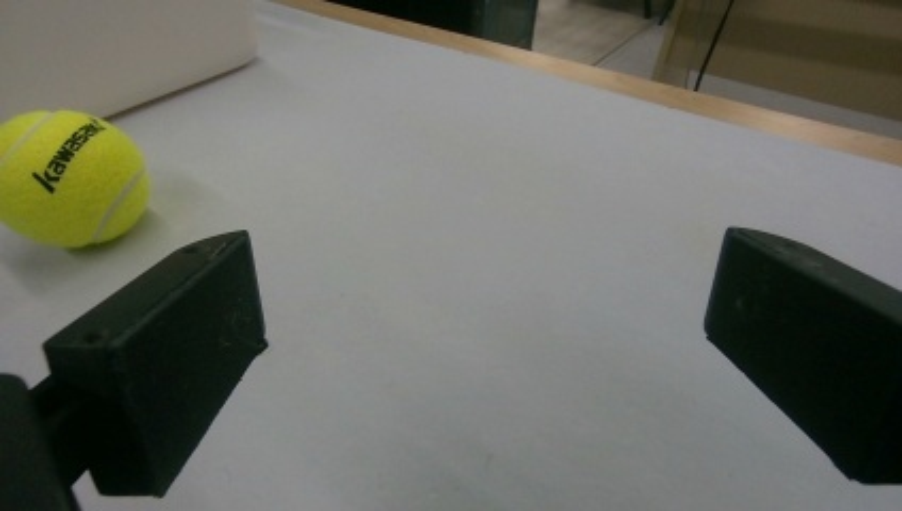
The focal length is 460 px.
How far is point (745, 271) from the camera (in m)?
0.081
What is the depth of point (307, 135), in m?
0.333
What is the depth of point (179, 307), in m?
0.067
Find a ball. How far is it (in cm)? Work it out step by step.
Position in the image: (71, 179)
Opposite edges: (74, 111), (74, 248)
Apparent size = 248 − 111 = 137 px
Real size ≈ 6.5 cm
Distance = focal length × real size / apparent size = 460 × 6.5 / 137 = 21.8 cm
